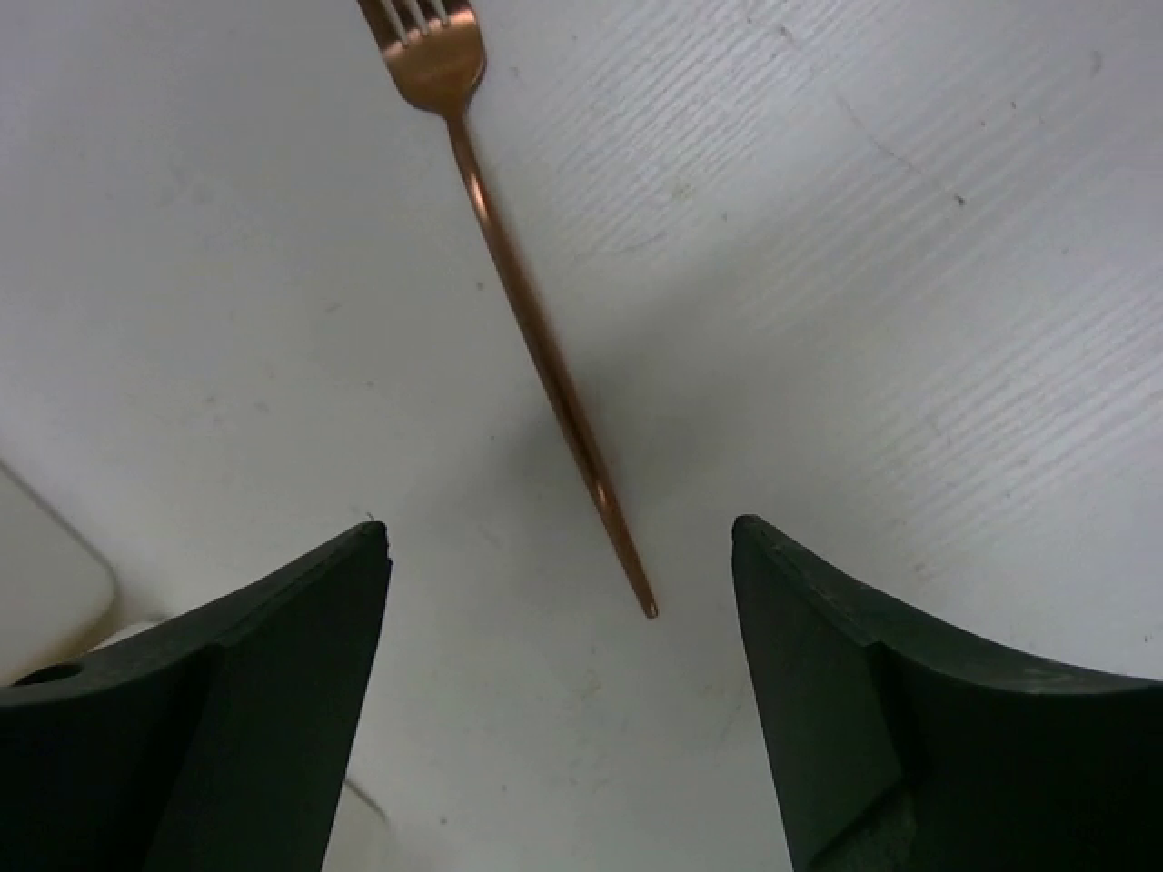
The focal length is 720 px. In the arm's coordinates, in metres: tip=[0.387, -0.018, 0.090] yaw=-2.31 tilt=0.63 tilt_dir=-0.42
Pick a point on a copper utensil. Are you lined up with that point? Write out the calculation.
Copper utensil: at (429, 40)
Spot straight below the gripper: (614, 450)
Gap right in the picture ≈ -0.045 m
Gap up in the picture ≈ 0.108 m
Picture right, in the arm's axes = (cos(yaw), sin(yaw)) = (cos(-2.31), sin(-2.31)) = (-0.674, -0.739)
Picture up, in the arm's axes = (-sin(yaw), cos(yaw)) = (0.739, -0.674)
Move = gap right × picture right + gap up × picture up = -0.045 × (-0.674, -0.739) + 0.108 × (0.739, -0.674) = (0.110, -0.040) m
New position = tip + move = (0.387, -0.018) + (0.110, -0.040) = (0.497, -0.058) m
Distance to move = √(0.110² + (-0.040)²) = 0.117 m
Lined up (within 0.02 m)? 0.117 ≥ 0.02, so no
